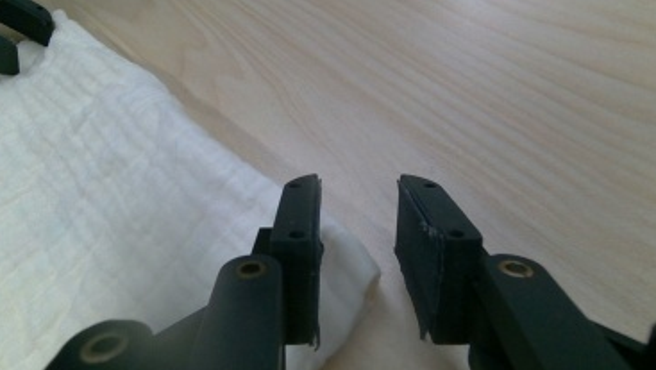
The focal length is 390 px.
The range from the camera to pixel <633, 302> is 10.6 cm.
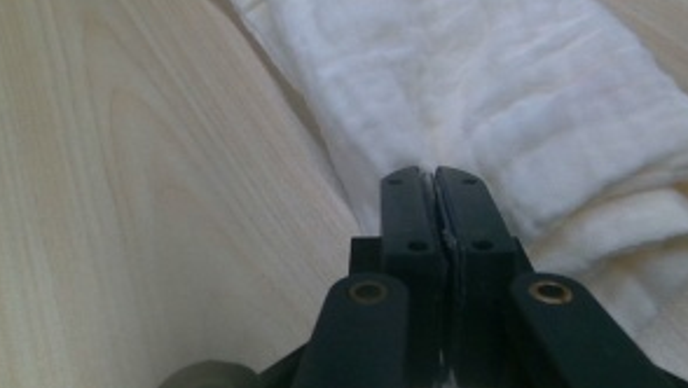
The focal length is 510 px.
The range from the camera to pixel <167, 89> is 15.8 cm.
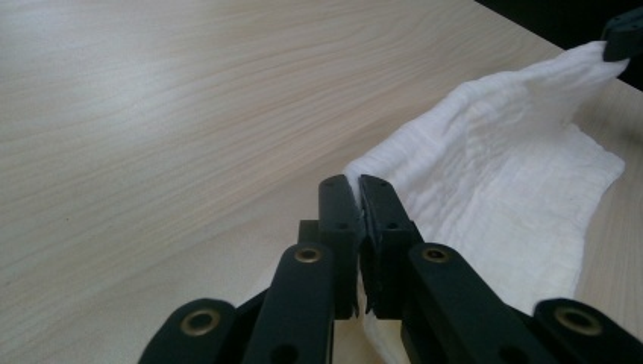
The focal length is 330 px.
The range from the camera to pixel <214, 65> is 24.1 cm.
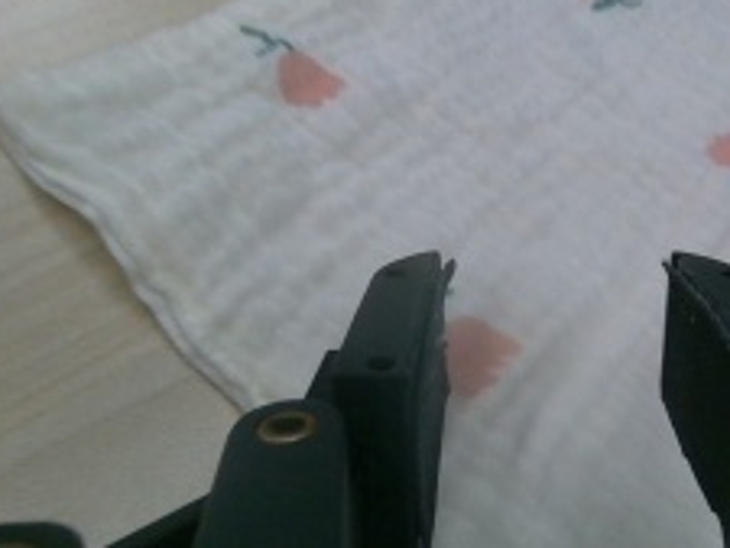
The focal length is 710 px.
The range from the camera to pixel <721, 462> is 7.1 cm.
